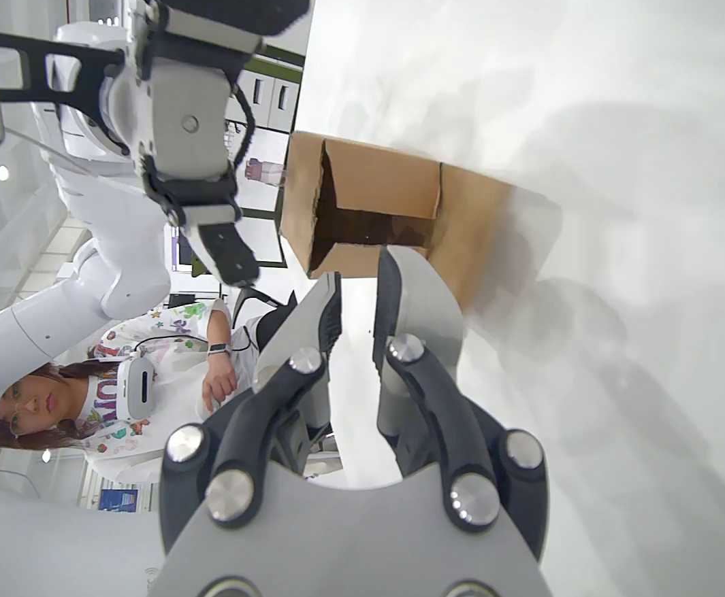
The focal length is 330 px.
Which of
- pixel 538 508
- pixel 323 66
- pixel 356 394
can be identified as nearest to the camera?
pixel 538 508

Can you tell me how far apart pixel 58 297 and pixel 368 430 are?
46.2 cm

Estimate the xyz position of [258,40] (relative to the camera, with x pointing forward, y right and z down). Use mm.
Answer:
(143, -51, -124)

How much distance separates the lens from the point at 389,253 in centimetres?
11.1

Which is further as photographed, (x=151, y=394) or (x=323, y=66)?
(x=151, y=394)

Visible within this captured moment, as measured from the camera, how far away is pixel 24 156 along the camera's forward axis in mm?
4576

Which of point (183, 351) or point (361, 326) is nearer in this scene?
point (361, 326)

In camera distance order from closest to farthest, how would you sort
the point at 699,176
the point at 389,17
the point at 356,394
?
the point at 699,176 → the point at 389,17 → the point at 356,394

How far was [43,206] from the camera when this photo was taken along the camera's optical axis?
200.54 inches

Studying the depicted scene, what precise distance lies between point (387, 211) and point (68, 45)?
0.206 m

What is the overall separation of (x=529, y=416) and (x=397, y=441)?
8.9 centimetres

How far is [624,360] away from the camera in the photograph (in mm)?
114

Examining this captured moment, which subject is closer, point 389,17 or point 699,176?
point 699,176

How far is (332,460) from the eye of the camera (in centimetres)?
107.1

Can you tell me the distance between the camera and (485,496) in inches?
2.34

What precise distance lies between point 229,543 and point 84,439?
1.020 meters

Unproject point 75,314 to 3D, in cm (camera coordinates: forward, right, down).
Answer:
(45.0, -40.7, 2.4)

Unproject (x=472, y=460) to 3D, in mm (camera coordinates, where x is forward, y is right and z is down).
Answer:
(65, 21, 32)

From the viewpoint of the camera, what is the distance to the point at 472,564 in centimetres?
5.2

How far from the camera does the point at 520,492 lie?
0.211 feet

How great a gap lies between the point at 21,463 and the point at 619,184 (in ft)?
19.668

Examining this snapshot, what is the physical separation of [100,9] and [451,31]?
7.641 m

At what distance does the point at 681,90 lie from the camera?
0.295 feet
